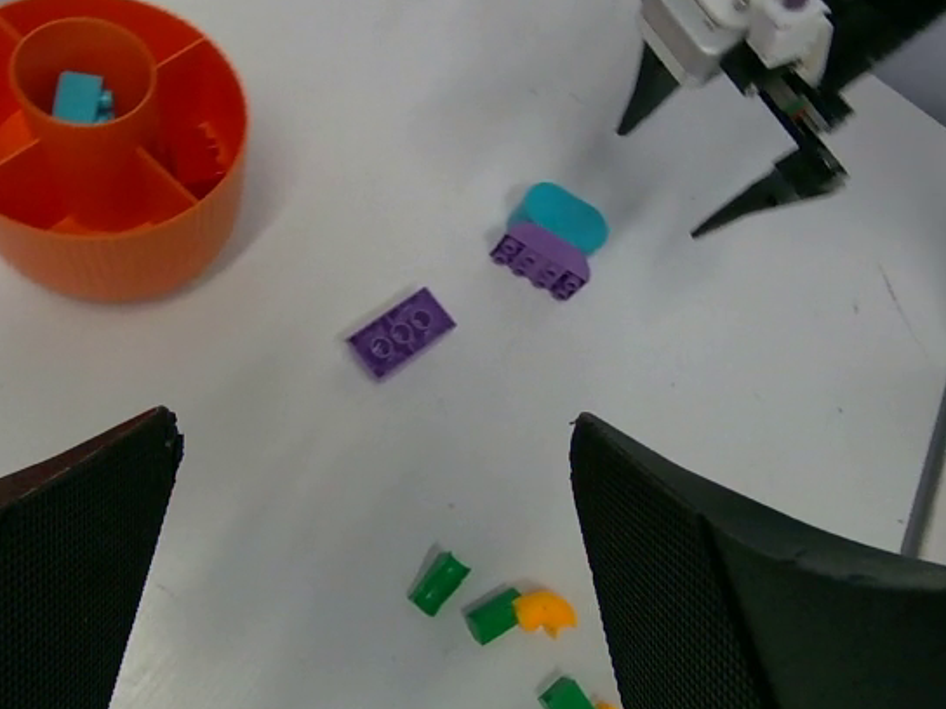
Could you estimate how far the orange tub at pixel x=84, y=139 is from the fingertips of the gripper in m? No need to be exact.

0.23 m

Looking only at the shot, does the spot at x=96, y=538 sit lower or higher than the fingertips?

lower

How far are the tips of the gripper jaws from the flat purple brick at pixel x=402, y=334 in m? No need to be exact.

0.27 m

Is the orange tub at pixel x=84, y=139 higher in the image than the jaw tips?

yes

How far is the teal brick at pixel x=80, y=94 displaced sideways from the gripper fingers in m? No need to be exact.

left by 0.15 m

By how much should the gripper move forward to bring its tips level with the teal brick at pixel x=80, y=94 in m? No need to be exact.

0.22 m

